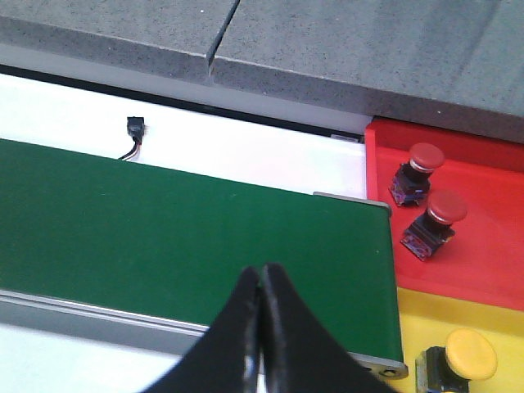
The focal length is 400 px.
Q: Find the left/right offset of the yellow tray at pixel (x=430, y=317) relative to the tips of the gripper. (Unit: inches) No need to be exact. Write numbers in words.
A: right: six inches
Q: Measure the gap from the fingertips to the yellow button at pixel (x=470, y=354). (Unit: inches) No need to be exact. Write numbers in words.
A: ten inches
Q: Must the jaws be moved left so they line up with the red button at pixel (x=446, y=206)? Write 1 for yes and 0 for no.
A: 0
Q: does the red tray at pixel (x=479, y=266) fall within 9 inches of gripper tips
Write 1 for yes and 0 for no.
A: 0
Q: The red button at pixel (x=446, y=206) — how far ahead of the fingertips along the approach axis? (Unit: inches) No need to be exact. Write numbers in words.
A: eleven inches
Q: The yellow tray at pixel (x=430, y=317) is how far from the camera? (Unit: inches) No need to be exact. Write numbers in words.
A: sixteen inches
